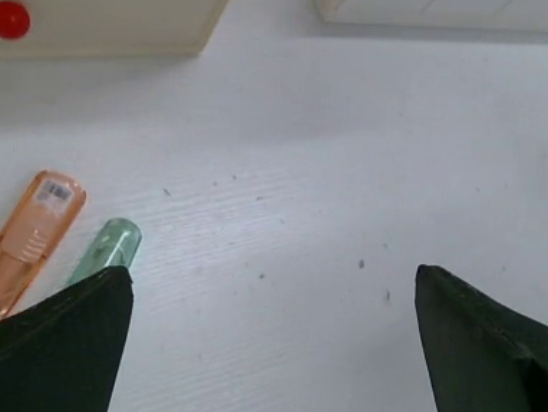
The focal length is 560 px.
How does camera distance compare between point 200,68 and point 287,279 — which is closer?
point 287,279

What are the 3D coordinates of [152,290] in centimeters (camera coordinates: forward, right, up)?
(30.0, -6.4, -4.5)

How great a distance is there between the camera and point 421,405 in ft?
1.12

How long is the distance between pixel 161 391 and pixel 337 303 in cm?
11.7

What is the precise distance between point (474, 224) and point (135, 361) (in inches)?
10.26

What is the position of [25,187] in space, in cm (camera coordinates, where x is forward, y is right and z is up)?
(29.2, -12.8, 1.0)

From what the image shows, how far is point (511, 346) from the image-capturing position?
0.09m

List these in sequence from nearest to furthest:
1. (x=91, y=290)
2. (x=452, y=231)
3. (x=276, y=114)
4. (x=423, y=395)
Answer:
(x=91, y=290), (x=423, y=395), (x=276, y=114), (x=452, y=231)

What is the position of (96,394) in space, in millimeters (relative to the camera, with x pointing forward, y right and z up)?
(125, -39, -42)

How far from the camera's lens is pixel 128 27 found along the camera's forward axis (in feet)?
1.04

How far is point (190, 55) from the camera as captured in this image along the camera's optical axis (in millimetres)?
361

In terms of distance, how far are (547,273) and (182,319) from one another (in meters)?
0.29

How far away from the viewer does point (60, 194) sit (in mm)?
285

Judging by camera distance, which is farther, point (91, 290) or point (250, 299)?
point (250, 299)

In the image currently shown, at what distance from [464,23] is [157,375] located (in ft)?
1.24

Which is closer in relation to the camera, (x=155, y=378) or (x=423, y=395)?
(x=155, y=378)

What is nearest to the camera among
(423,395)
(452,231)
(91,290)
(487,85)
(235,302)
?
(91,290)

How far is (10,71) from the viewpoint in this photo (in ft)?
1.02

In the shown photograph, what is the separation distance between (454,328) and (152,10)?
25.7 cm

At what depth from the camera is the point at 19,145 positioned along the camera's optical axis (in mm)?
298

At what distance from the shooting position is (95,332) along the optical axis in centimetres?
12.4

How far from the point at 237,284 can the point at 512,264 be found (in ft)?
0.72

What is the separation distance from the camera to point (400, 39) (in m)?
0.45
